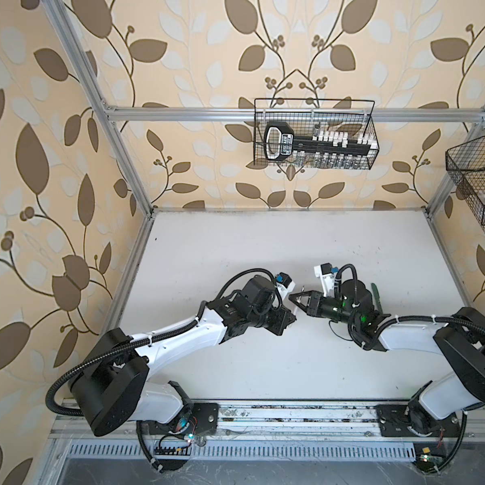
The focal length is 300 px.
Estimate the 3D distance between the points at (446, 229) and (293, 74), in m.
0.838
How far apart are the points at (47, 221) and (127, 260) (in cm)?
42.0
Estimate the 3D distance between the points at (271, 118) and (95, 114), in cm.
54.1
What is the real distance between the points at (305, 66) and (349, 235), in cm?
63.7
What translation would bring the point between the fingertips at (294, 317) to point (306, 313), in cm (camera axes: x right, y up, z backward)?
2.9, 2.4, 6.0
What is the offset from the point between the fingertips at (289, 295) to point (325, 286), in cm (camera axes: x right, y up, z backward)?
9.0, 3.4, 5.6
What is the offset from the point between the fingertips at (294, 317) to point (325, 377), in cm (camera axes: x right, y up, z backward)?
8.7, -16.5, 0.5
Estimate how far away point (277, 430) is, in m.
0.740
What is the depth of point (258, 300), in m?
0.661
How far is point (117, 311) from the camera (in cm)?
98.4
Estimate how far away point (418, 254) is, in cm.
109.2
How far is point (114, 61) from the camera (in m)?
0.835
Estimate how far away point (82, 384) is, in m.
0.446
